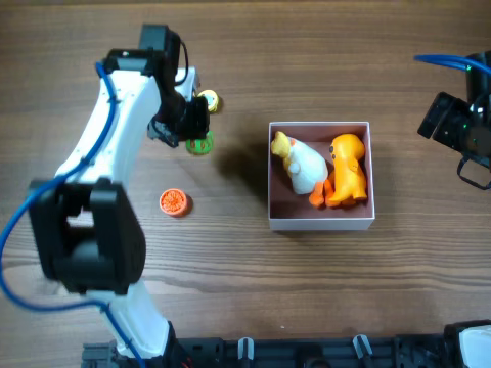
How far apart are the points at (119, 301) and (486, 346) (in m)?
0.466
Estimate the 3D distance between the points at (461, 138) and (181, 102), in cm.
41.6
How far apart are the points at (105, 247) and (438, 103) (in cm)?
48.2
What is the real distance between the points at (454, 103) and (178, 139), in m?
0.439
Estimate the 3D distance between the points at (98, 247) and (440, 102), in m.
0.491
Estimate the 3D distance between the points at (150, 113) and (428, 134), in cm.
39.1
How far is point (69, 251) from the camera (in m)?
0.487
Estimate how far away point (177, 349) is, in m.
0.718
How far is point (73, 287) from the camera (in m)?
0.514
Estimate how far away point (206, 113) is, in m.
0.769
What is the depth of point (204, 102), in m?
0.775
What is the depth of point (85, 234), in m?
0.497
